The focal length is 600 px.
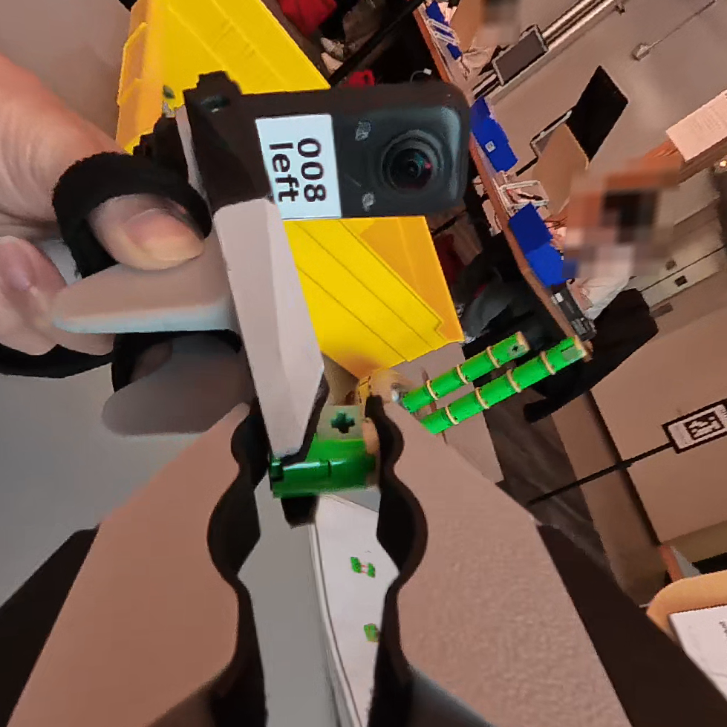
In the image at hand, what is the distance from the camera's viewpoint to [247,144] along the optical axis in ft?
0.520

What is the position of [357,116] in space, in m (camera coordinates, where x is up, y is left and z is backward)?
(0.085, 0.004, -0.232)

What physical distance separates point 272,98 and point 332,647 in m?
0.279

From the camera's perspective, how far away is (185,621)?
7.3 cm

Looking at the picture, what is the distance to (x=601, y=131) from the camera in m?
2.419

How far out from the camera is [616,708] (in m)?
0.064

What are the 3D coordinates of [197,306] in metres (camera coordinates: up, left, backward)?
(0.012, 0.039, -0.138)

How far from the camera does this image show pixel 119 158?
0.516ft

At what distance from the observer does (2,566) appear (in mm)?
208

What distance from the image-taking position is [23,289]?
178 millimetres

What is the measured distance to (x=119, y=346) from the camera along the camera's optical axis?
0.183 meters

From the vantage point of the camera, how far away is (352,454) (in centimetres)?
12.1

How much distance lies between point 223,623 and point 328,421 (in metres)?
0.059

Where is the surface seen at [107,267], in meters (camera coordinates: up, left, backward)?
(0.024, 0.069, -0.161)
